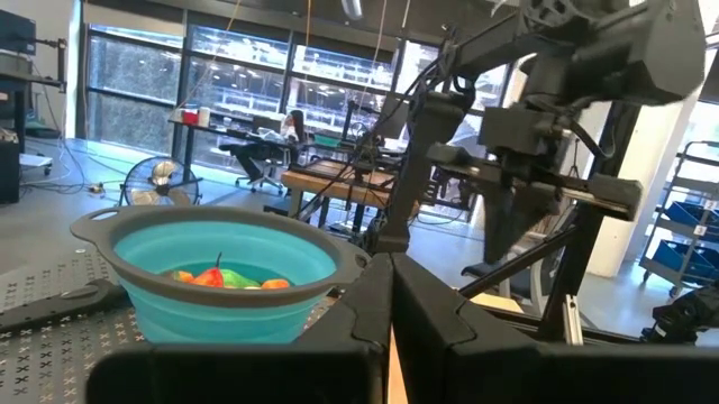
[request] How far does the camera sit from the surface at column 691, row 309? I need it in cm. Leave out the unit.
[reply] 65.1
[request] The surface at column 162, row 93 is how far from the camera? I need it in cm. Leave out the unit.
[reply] 436.6
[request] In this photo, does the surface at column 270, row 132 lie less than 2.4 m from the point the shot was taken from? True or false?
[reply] False.
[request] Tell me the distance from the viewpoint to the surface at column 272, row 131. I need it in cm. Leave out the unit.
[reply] 368.3
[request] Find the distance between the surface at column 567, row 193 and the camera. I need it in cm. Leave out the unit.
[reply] 30.4
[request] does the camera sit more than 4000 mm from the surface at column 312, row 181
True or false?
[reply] False.
